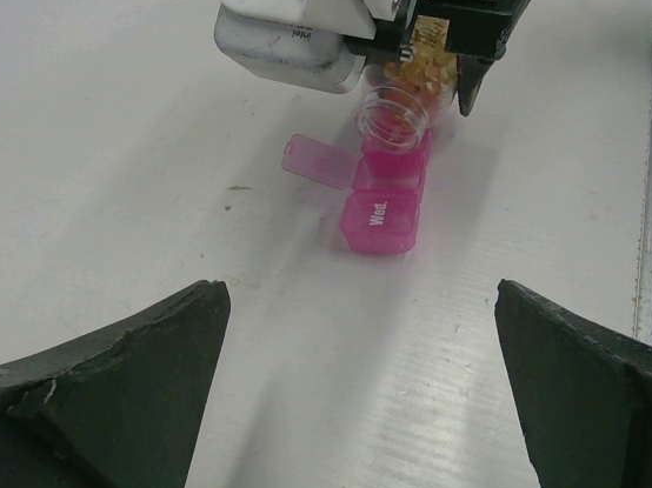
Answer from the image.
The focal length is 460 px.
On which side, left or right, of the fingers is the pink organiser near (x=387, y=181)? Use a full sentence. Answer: Relative to the end effector, the pink organiser near (x=387, y=181) falls on the right.
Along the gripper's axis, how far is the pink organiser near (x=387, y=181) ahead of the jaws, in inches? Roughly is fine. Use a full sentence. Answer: Moving straight along its axis, the tool tip reaches the level of the pink organiser near (x=387, y=181) after 4 inches.
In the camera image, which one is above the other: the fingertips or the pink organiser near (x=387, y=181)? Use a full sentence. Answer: The pink organiser near (x=387, y=181) appears above the fingertips in the camera image.
